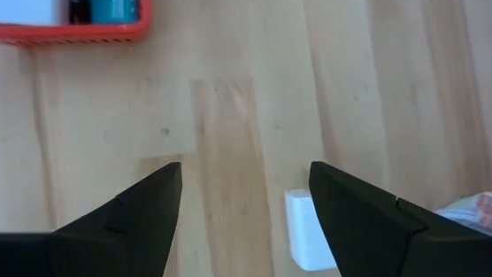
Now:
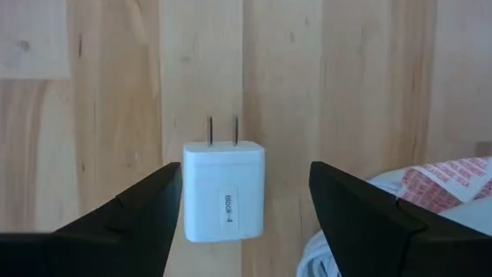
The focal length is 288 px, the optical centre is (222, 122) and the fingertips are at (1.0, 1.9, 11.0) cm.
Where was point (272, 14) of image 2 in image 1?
[338, 84]
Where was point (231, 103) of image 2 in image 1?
[315, 156]
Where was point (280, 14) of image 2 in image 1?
[344, 83]
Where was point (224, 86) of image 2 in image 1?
[308, 143]
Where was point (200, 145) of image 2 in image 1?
[300, 192]
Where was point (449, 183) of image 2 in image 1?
out of view
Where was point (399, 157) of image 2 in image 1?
[468, 184]
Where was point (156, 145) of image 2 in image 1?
[262, 195]
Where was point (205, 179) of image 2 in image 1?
[311, 218]
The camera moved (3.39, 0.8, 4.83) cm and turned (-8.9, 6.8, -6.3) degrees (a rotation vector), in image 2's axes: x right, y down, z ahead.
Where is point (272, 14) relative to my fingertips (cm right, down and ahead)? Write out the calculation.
Same point in image 1: (338, 84)
Lens distortion: small
With the camera's turn undone = (338, 84) rotated by (8.9, -6.8, 6.3) degrees = (308, 51)
Shift in y = 51 - 14 = 37 px
Pixels from centre = 51 - 122 = -71 px
Depth = (focal length * move down - pixels from centre * move ahead) / shift = (288 * 0.8 - (-71) * 4.83) / 37 = (230.4 - (-342.93)) / 37 = 573.33 / 37 = 15.5 cm
Right of the camera = (x - centre x) * depth / focal length = (272 - 222) * 15.5 / 288 = 2.7 cm
Down from the camera = (y - centre y) * depth / focal length = (14 - 122) * 15.5 / 288 = -5.8 cm
Offset = (right, down, depth) - fingertips = (2.7, -5.8, 15.5) - (1.0, 1.9, 11.0) = (1.7, -7.7, 4.5) cm
Between the fingers? no
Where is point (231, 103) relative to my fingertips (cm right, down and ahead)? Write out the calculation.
Same point in image 1: (315, 156)
Lens distortion: small
With the camera's turn undone = (315, 156) rotated by (8.9, -6.8, 6.3) degrees = (276, 119)
Shift in x = 276 - 231 = 45 px
Pixels from centre = 276 - 222 = 54 px
Depth = (focal length * move right - pixels from centre * move ahead) / shift = (288 * 3.39 - 54 * 4.83) / 45 = (976.32 - 260.82) / 45 = 715.5 / 45 = 15.9 cm
Right of the camera = (x - centre x) * depth / focal length = (231 - 222) * 15.9 / 288 = 0.5 cm
Down from the camera = (y - centre y) * depth / focal length = (103 - 122) * 15.9 / 288 = -1.0 cm
Offset = (right, down, depth) - fingertips = (0.5, -1.0, 15.9) - (1.0, 1.9, 11.0) = (-0.5, -2.9, 4.9) cm
Between the fingers? no
